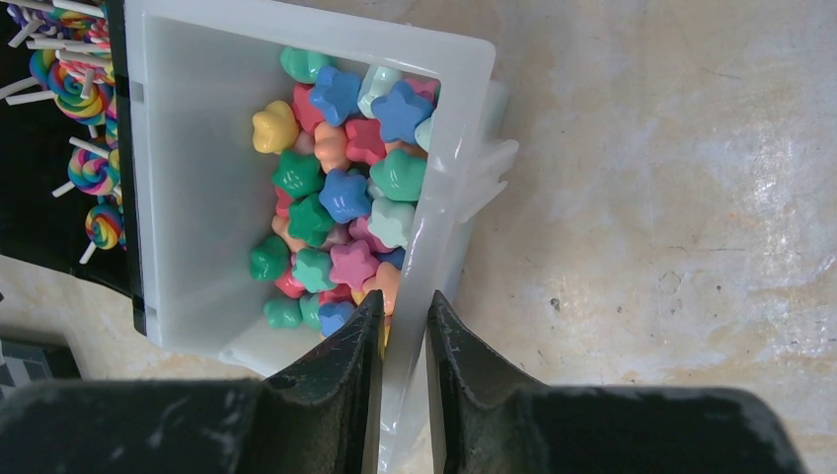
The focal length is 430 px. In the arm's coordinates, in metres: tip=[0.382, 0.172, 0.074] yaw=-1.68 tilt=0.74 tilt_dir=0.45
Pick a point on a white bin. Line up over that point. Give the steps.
White bin: pixel (204, 43)
Where the gripper would land: (457, 260)
Gap right in the image ≈ -0.080 m
Gap up in the image ≈ 0.087 m
Image right, in the arm's axes = (cos(yaw), sin(yaw)) = (cos(-1.68), sin(-1.68)) = (-0.109, -0.994)
Image up, in the arm's axes = (-sin(yaw), cos(yaw)) = (0.994, -0.109)
Move = gap right · image right + gap up · image up = -0.080 · (-0.109, -0.994) + 0.087 · (0.994, -0.109) = (0.095, 0.070) m
New position = tip + move = (0.382, 0.172) + (0.095, 0.070) = (0.477, 0.242) m
Length of the move = √(0.095² + 0.070²) = 0.118 m
Lined up before moving (within 0.02 m)? 0.118 ≥ 0.02, so no
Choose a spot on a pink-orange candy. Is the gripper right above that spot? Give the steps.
Pink-orange candy: pixel (280, 222)
Where the gripper would land: (457, 260)
Gap right in the image ≈ -0.089 m
Gap up in the image ≈ 0.011 m
Image right, in the arm's axes = (cos(yaw), sin(yaw)) = (cos(-1.68), sin(-1.68)) = (-0.109, -0.994)
Image up, in the arm's axes = (-sin(yaw), cos(yaw)) = (0.994, -0.109)
Move = gap right · image right + gap up · image up = -0.089 · (-0.109, -0.994) + 0.011 · (0.994, -0.109) = (0.021, 0.087) m
New position = tip + move = (0.382, 0.172) + (0.021, 0.087) = (0.403, 0.259) m
Length of the move = √(0.021² + 0.087²) = 0.089 m
Lined up (within 0.02 m)? 0.089 ≥ 0.02, so no
